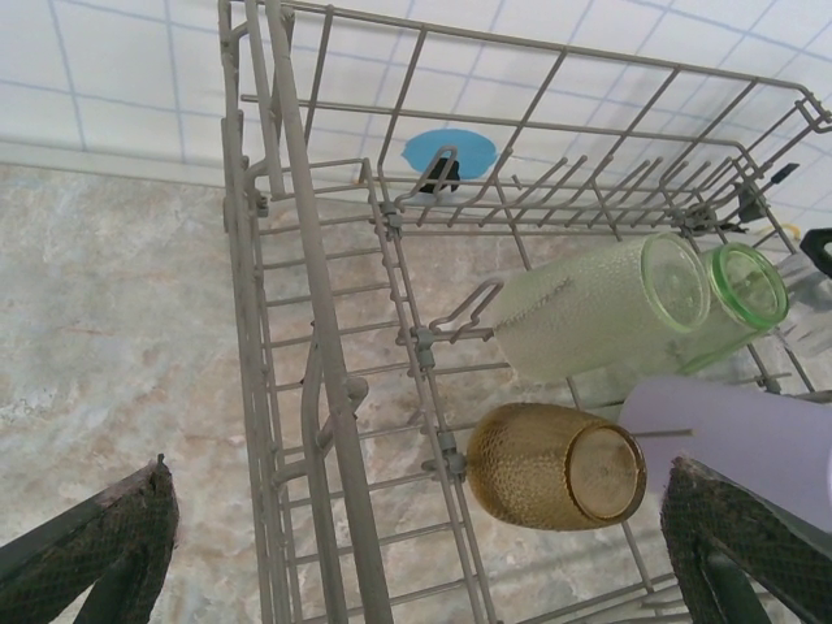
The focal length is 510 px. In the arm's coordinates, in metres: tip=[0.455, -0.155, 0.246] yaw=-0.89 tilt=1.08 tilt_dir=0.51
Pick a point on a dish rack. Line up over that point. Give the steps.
Dish rack: at (373, 330)
Going straight down, the gripper lands at: (293, 588)
Gap right in the image ≈ 0.039 m
Gap up in the image ≈ 0.175 m
Image right, in the arm's axes = (cos(yaw), sin(yaw)) = (cos(-0.89), sin(-0.89)) = (0.629, -0.777)
Image up, in the arm's axes = (-sin(yaw), cos(yaw)) = (0.777, 0.629)
Move = gap right * image right + gap up * image up = 0.039 * (0.629, -0.777) + 0.175 * (0.777, 0.629) = (0.161, 0.080) m
Target = tip + move = (0.455, -0.155) + (0.161, 0.080) = (0.616, -0.075) m
Distance to move = sqrt(0.161^2 + 0.080^2) = 0.180 m
Lined up to begin with (within 0.02 m)? 0.180 >= 0.02, so no
